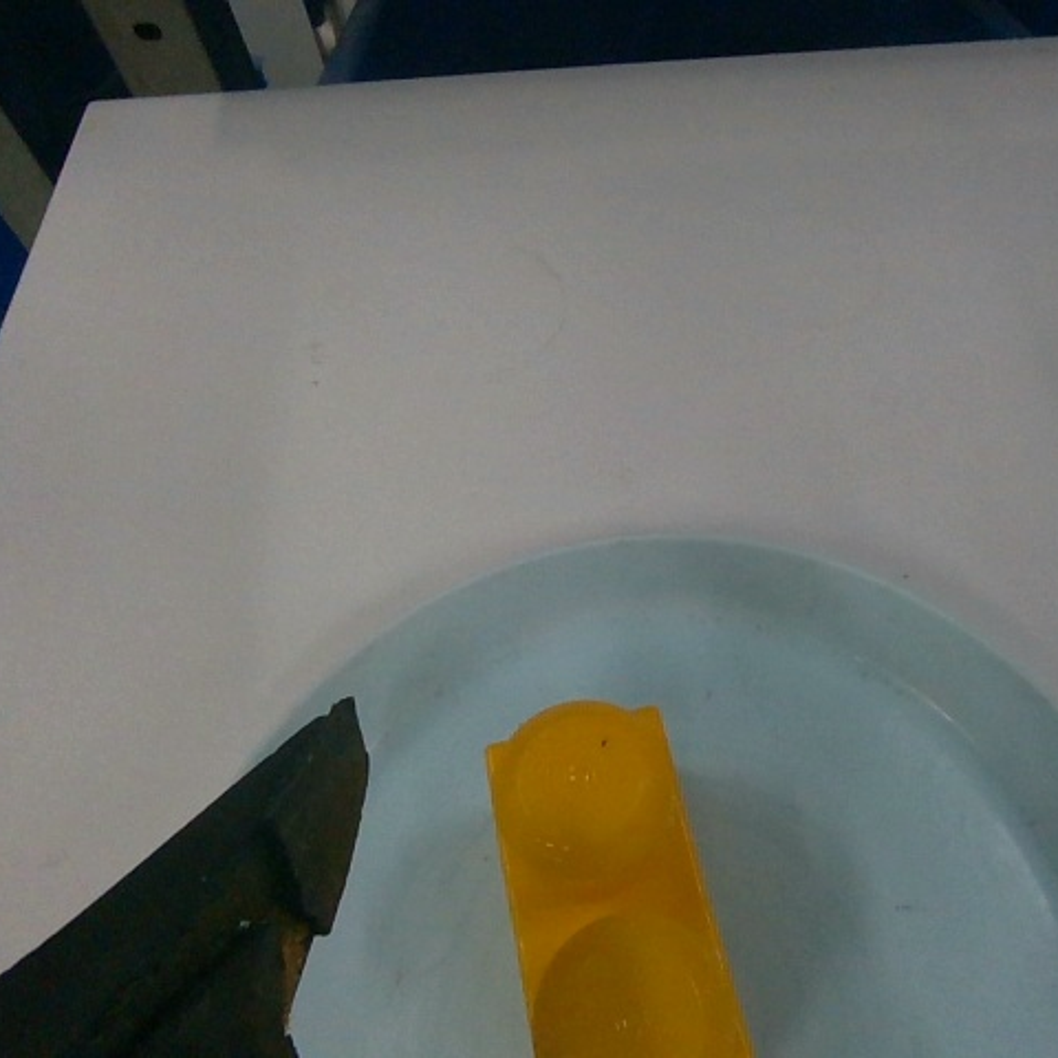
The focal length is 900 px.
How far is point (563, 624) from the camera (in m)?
0.196
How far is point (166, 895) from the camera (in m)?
0.071
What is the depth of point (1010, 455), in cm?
23.3
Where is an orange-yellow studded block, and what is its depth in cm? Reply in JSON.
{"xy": [609, 880], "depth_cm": 12.5}
